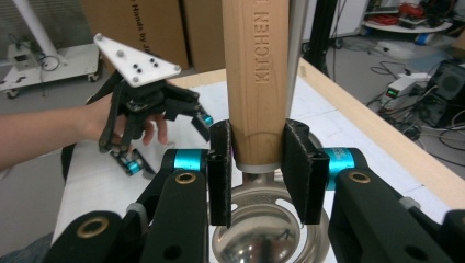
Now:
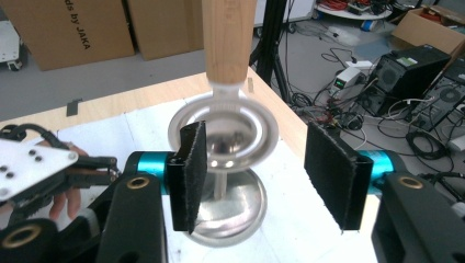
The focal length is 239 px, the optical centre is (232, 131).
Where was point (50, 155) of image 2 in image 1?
[163, 64]
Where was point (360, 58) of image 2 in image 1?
[415, 70]
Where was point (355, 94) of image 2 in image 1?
[411, 104]
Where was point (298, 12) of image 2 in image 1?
[345, 29]
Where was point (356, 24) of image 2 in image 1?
[410, 38]
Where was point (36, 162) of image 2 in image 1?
[154, 67]
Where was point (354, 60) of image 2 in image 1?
[408, 72]
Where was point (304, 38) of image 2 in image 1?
[351, 54]
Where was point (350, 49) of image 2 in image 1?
[403, 62]
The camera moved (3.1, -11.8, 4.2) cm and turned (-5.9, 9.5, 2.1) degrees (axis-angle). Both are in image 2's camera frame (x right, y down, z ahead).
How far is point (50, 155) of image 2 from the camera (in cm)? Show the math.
In image 1: (163, 64)
Lens distortion: small
With the camera's turn undone = (163, 64) rotated by (5.9, -9.5, -2.1) degrees = (111, 35)
Shift in y = 35 - 155 = -120 px
Pixels from centre = 35 - 131 = -96 px
Depth = (focal length × move down - pixels from centre × move ahead) / shift = (239 × (-11.8) - (-96) × 4.2) / (-120) = (-2820.2 - (-403.2)) / (-120) = -2417 / (-120) = 20.1 cm
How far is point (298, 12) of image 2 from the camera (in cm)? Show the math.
In image 1: (345, 29)
Lens distortion: small
With the camera's turn undone = (345, 29) rotated by (5.9, -9.5, -2.1) degrees = (300, 2)
Shift in y = 2 - 12 = -10 px
Pixels from centre = 2 - 131 = -129 px
Depth = (focal length × move down - pixels from centre × move ahead) / shift = (239 × (-11.8) - (-129) × 4.2) / (-10) = (-2820.2 - (-541.8)) / (-10) = -2278.4 / (-10) = 227.8 cm
